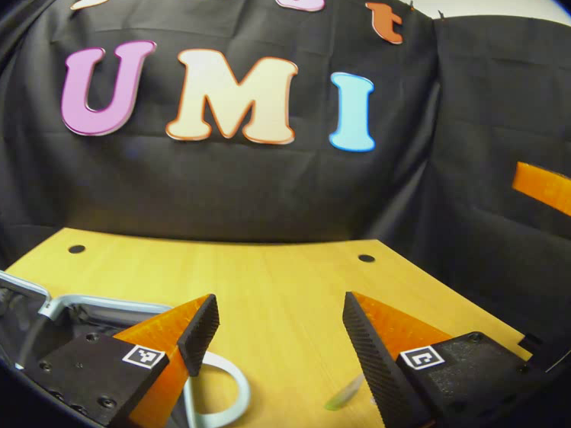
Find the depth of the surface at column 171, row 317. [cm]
10.7 centimetres
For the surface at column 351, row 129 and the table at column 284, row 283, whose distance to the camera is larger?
the surface at column 351, row 129
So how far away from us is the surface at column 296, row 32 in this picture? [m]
0.503 metres
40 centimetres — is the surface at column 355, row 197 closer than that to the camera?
no
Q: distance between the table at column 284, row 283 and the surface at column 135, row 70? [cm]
68.4 centimetres
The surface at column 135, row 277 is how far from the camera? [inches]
16.7 inches
